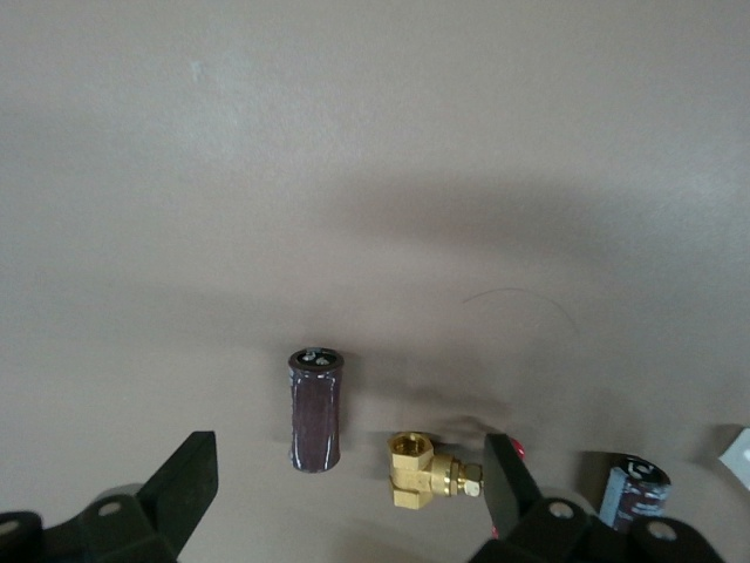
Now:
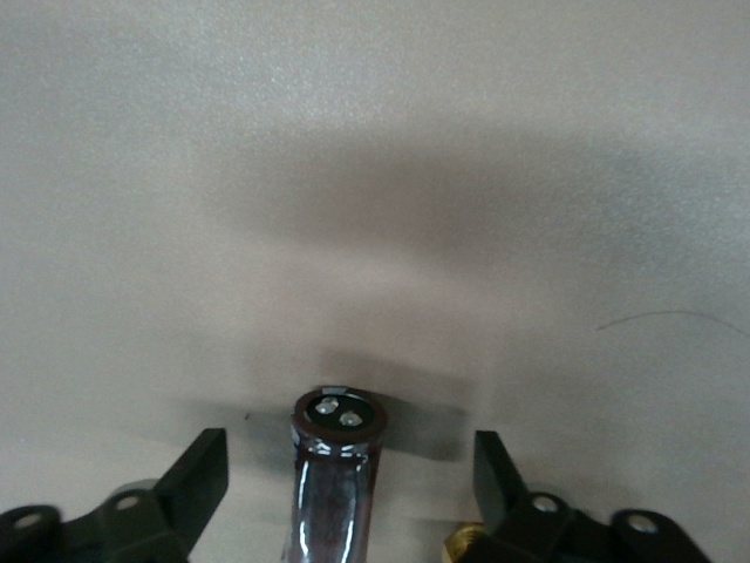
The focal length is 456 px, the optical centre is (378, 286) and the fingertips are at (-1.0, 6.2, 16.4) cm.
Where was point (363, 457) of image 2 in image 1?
[331, 379]
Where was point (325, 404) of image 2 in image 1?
[308, 356]
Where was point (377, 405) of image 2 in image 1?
[338, 355]
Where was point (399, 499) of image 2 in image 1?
[359, 418]
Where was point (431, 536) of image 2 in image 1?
[381, 443]
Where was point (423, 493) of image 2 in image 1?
[373, 413]
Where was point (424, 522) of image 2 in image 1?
[376, 434]
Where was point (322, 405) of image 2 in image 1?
[306, 356]
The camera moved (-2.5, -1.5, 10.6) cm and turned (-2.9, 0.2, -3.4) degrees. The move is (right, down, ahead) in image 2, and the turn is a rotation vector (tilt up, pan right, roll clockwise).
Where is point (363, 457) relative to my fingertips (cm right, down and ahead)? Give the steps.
In image 1: (331, 379)
Lens distortion: small
Corrected for the turn = (331, 379) rotated by (2.9, -0.2, 3.4) degrees = (325, 352)
Parallax in y = 352 - 457 = -105 px
Pixels from centre = 352 - 286 = 66 px
Depth = (focal length * move down - pixels from centre * move ahead) / parallax = (456 * (-1.5) - 66 * 10.6) / (-105) = (-684 - 699.6) / (-105) = -1383.6 / (-105) = 13.2 cm
Right of the camera = (x - centre x) * depth / focal length = (363 - 378) * 13.2 / 456 = -0.4 cm
Down from the camera = (y - centre y) * depth / focal length = (457 - 286) * 13.2 / 456 = 4.9 cm
From the fingertips = (right, down, depth) - fingertips = (-0.4, 4.9, 13.2) - (-1.0, 6.2, 16.4) = (0.6, -1.3, -3.2) cm
Would the fingertips close on that exact spot? maybe
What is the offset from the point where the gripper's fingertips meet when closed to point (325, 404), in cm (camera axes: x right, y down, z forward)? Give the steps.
In image 1: (308, 356)
Lens distortion: small
Corrected for the turn = (308, 356) rotated by (2.9, -0.2, 3.4) degrees = (303, 328)
Parallax in y = 328 - 404 = -76 px
Pixels from centre = 328 - 286 = 42 px
Depth = (focal length * move down - pixels from centre * move ahead) / parallax = (456 * (-1.5) - 42 * 10.6) / (-76) = (-684 - 445.2) / (-76) = -1129.2 / (-76) = 14.9 cm
Right of the camera = (x - centre x) * depth / focal length = (325 - 378) * 14.9 / 456 = -1.7 cm
Down from the camera = (y - centre y) * depth / focal length = (404 - 286) * 14.9 / 456 = 3.9 cm
From the fingertips = (right, down, depth) - fingertips = (-1.7, 3.9, 14.9) - (-1.0, 6.2, 16.4) = (-0.7, -2.3, -1.5) cm
Would the fingertips close on that exact spot? no
